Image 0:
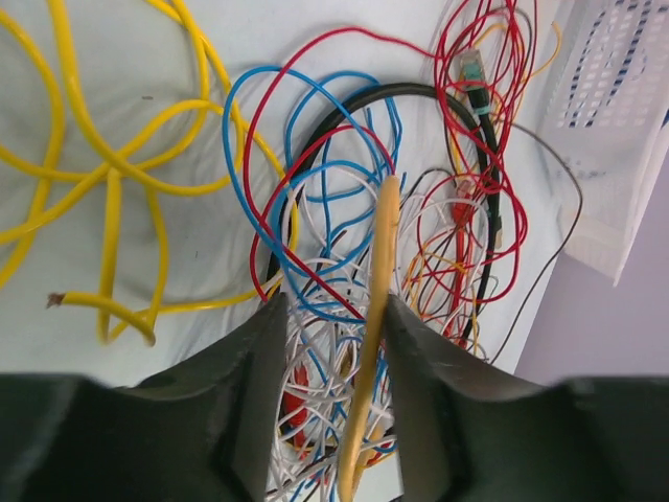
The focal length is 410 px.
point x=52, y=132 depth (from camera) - 4.1in
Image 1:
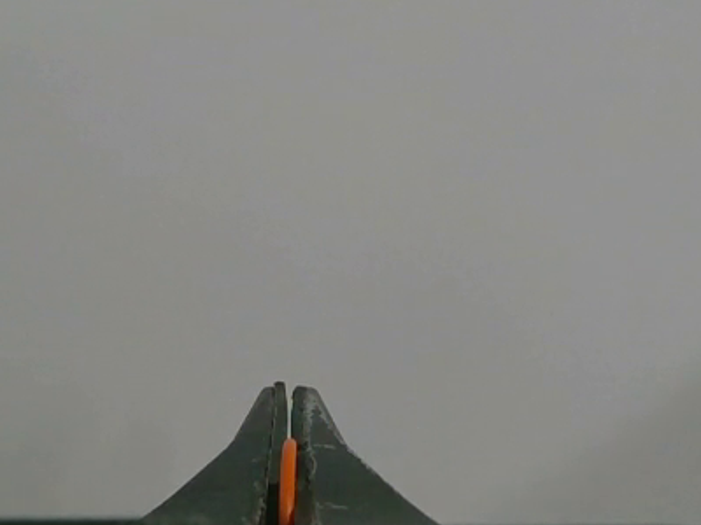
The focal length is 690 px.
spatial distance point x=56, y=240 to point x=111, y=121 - 1.7in
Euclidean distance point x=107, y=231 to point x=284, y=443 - 5.9in
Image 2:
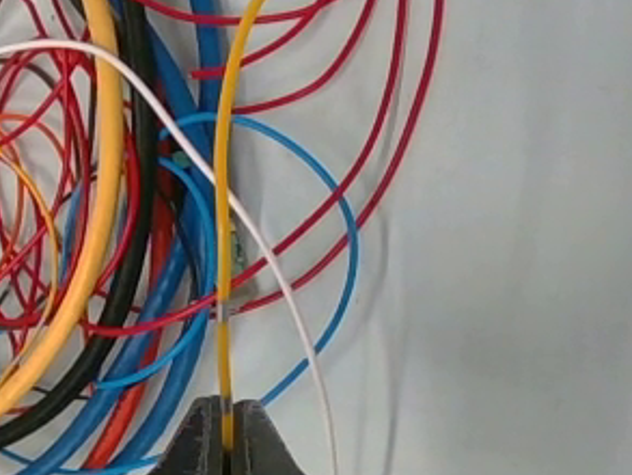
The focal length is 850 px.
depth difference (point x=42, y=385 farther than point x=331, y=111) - 1.6in
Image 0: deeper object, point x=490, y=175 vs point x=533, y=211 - Point x=533, y=211
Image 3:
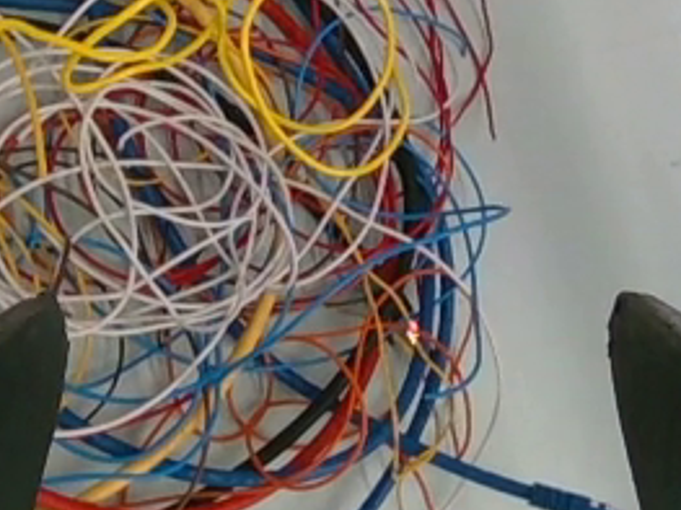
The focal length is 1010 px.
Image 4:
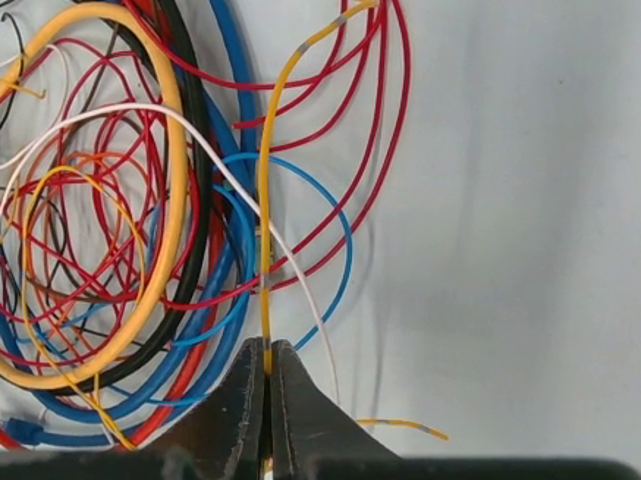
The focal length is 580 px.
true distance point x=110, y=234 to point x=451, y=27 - 6.5in
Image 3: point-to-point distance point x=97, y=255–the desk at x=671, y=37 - 13.6in
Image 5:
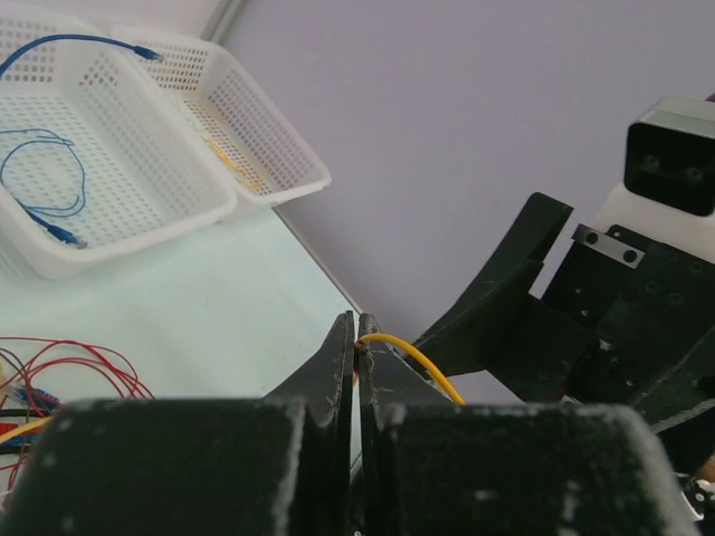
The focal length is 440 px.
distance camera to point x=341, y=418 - 2.6in
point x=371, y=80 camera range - 29.4in
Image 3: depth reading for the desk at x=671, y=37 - 21.1in
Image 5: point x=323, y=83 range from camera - 30.8in
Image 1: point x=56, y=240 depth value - 8.9in
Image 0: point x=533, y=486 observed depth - 1.6in
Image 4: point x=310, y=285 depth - 8.4in
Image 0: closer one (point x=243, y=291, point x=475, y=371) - Point x=475, y=371
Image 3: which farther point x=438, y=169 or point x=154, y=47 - Point x=438, y=169
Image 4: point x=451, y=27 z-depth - 7.4in
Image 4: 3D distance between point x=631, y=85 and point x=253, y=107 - 4.7in
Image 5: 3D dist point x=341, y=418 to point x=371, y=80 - 30.1in
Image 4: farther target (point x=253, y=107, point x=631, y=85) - Point x=253, y=107
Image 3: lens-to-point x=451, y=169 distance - 17.4in
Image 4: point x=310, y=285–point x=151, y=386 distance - 3.0in
